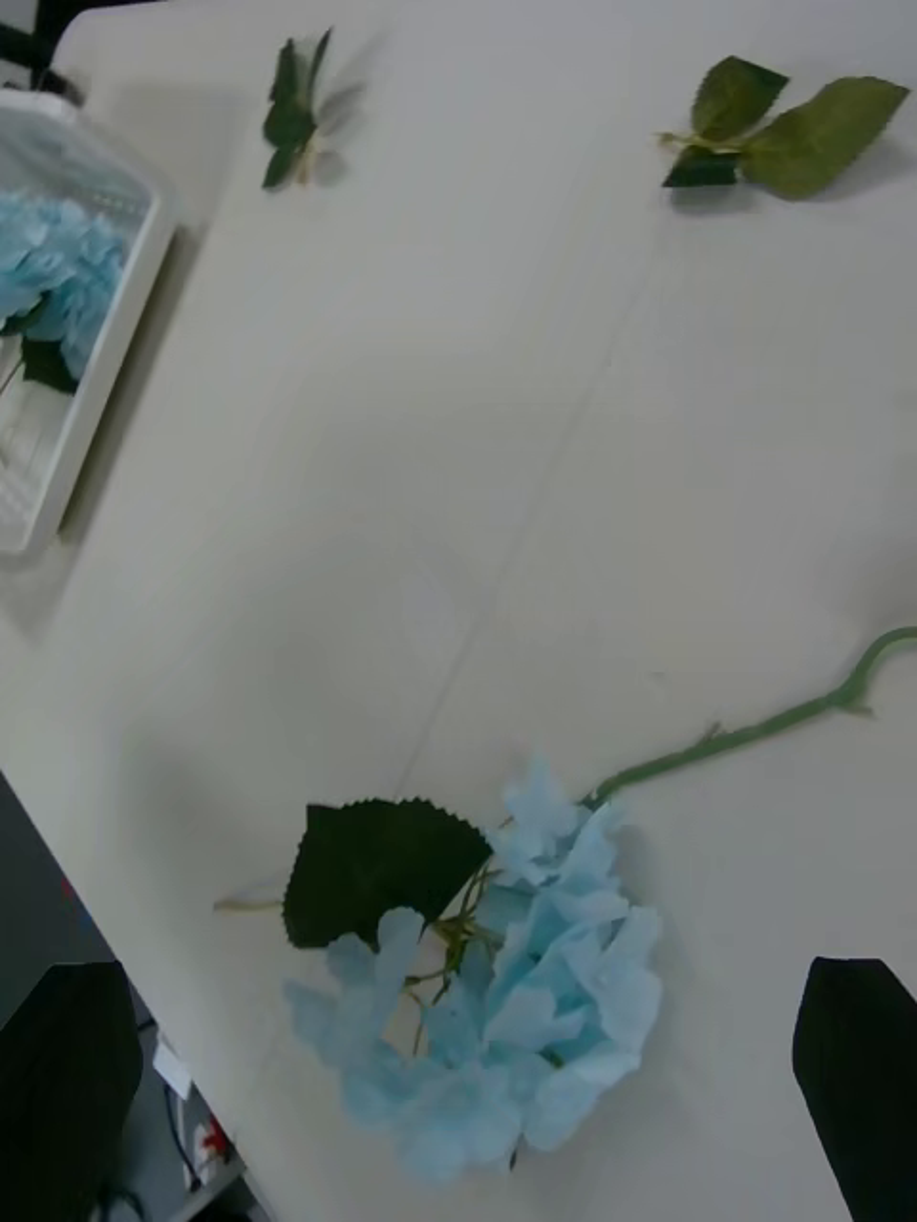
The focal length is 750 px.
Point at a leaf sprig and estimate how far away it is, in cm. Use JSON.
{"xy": [291, 121], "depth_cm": 55.9}
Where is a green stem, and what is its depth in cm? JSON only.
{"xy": [854, 694], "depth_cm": 29.2}
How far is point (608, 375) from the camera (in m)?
0.377
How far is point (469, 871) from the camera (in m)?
0.294
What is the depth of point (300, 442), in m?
0.510
